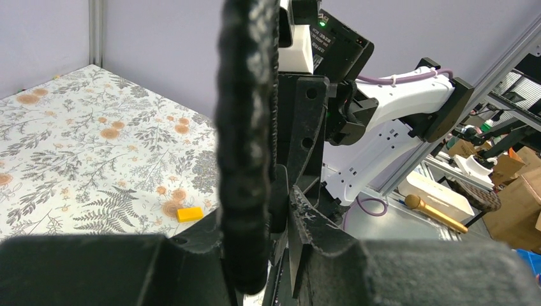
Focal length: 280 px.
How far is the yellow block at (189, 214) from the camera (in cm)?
57.1
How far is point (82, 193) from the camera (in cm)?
52.6
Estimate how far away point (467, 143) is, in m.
1.347
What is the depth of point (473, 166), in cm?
127.7
